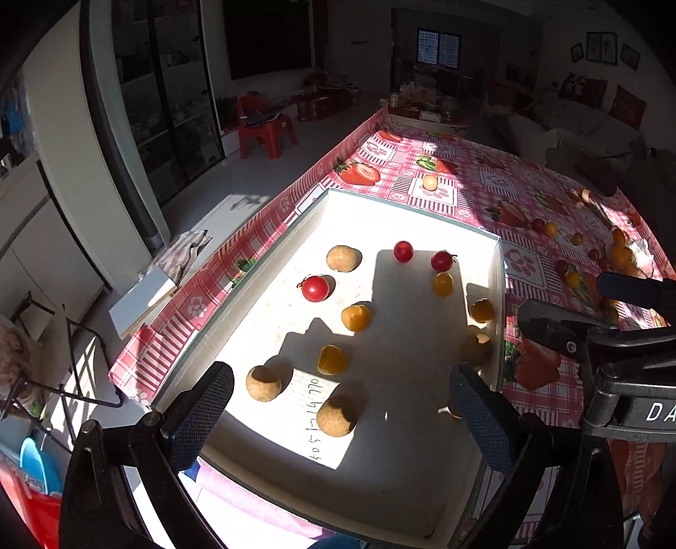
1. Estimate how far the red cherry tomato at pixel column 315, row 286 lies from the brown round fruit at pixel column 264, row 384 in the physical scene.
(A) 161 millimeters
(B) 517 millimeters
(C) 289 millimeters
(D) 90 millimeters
D
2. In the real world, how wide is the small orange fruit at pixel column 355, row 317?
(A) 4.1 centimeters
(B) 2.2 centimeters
B
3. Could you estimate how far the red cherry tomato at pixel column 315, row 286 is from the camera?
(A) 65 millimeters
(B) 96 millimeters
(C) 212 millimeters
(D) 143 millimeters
C
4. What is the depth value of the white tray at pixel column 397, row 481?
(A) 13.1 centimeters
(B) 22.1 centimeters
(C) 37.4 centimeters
A
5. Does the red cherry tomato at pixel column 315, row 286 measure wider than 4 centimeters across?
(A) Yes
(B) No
B
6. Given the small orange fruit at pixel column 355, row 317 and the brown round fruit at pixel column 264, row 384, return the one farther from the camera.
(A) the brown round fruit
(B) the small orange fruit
B
